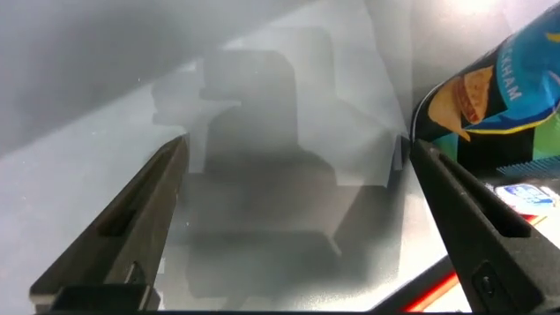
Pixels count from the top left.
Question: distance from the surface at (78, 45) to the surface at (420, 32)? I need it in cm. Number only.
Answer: 18

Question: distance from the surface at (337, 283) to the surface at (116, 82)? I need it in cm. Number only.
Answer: 15

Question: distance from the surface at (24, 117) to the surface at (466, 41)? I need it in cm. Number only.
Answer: 23

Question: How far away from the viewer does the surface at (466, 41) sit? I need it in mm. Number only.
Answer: 159

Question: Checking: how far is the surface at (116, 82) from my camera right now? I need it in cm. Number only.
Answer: 15

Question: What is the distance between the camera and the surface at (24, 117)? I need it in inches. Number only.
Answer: 6

